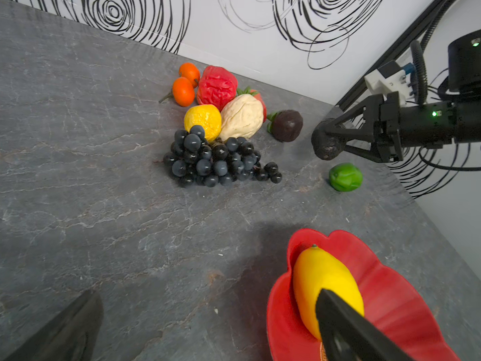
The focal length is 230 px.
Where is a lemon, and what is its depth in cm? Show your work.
Pixel: (204, 115)
Endpoints: (187, 111), (221, 128)
Size in the image = sqrt((221 - 187)^2 + (128 - 111)^2) = 38 px
Physical size ≈ 5.3 cm
Distance = focal length * physical size / size in the image = 230 * 5.3 / 38 = 32.1 cm
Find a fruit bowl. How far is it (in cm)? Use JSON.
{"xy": [397, 310], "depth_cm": 27.5}
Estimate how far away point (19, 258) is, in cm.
17.8
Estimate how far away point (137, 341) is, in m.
0.180
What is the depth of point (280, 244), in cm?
30.2
